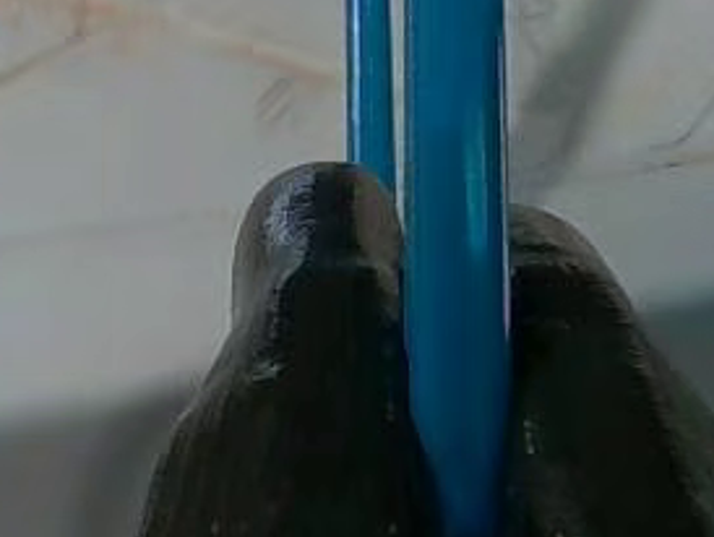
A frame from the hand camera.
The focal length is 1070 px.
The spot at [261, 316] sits 7.0 centimetres from the camera.
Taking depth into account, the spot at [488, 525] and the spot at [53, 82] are 16.2 centimetres apart.
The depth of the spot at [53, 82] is 20.3 centimetres.
